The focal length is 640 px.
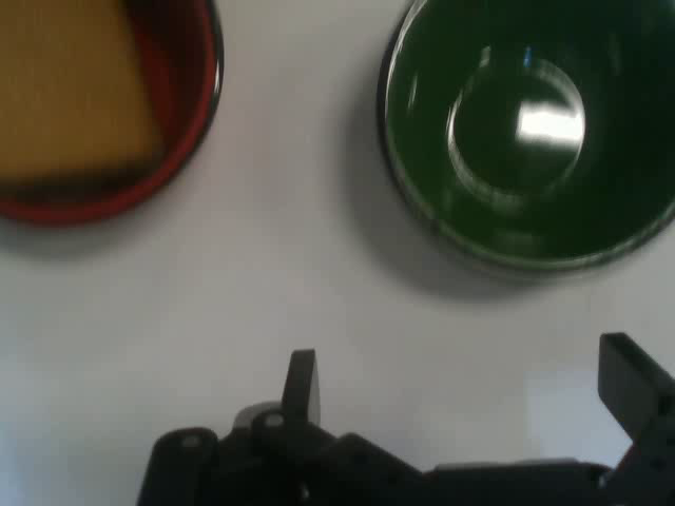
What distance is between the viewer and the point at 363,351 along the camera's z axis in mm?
352

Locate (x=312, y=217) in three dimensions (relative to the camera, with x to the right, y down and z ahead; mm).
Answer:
(-14, -19, 354)

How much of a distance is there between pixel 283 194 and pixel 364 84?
76 mm

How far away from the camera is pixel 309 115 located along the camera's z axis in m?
0.35

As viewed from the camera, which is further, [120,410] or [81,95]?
[120,410]

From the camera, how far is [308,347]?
352 mm

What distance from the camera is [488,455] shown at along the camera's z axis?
0.35 m

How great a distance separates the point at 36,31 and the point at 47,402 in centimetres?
19.5

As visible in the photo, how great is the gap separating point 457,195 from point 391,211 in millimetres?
37

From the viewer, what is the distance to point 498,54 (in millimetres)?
344

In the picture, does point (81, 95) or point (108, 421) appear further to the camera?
point (108, 421)

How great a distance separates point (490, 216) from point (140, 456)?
9.09 inches

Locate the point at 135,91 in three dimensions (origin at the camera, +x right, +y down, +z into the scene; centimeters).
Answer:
(-9.9, -7.9, 31.3)

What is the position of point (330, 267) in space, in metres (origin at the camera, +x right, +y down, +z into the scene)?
(-0.004, 0.008, 0.354)

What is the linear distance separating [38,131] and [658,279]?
0.32 meters

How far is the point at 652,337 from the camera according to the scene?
350 millimetres

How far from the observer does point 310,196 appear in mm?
355

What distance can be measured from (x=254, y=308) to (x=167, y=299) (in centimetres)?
4.9

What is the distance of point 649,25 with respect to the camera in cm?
31.7

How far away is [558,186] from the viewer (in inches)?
13.60
